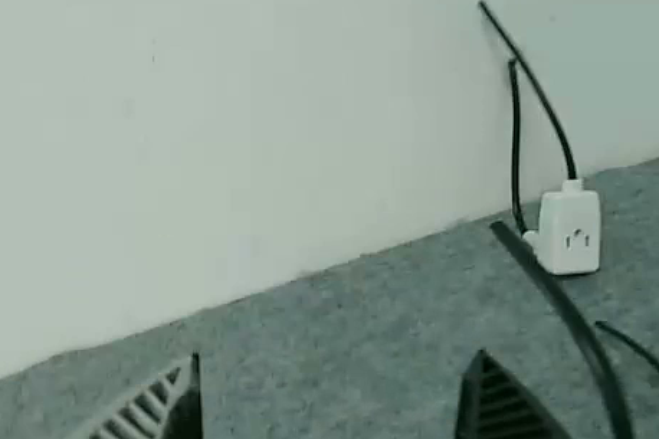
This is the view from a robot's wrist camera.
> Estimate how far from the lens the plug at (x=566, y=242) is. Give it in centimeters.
39.6cm.
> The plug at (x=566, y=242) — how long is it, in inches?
2.1in.
